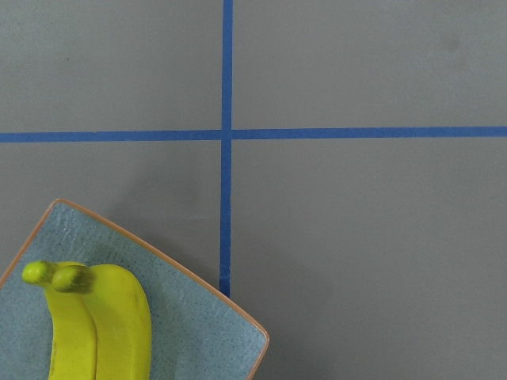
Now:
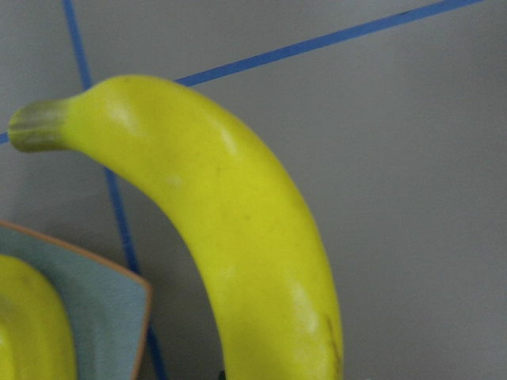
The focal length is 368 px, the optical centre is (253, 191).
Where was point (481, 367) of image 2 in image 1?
out of view
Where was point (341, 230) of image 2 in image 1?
[355, 325]
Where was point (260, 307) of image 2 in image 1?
out of view
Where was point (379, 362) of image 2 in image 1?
out of view
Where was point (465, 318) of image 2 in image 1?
out of view
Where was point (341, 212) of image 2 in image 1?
[359, 308]
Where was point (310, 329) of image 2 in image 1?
out of view
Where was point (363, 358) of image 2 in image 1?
out of view
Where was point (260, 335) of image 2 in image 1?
out of view
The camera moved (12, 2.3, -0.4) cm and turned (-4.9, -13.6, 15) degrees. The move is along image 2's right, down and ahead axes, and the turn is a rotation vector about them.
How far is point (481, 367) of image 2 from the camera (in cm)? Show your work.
Same point in image 1: out of view, so can't triangulate
Depth ≈ 28.4 cm
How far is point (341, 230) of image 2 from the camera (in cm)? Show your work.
Same point in image 1: (355, 325)
Lens distortion: small
With the camera's turn undone = (355, 325) rotated by (4.9, 13.6, -15) degrees = (484, 258)
Disparity in x = 484 - 341 = 143 px
Pixels from centre = 484 - 253 = 231 px
Depth = (focal length * move right - pixels from centre * move ahead) / disparity = (368 * 12 - 231 * (-0.4)) / 143 = (4416 - (-92.4)) / 143 = 4508.4 / 143 = 31.5 cm
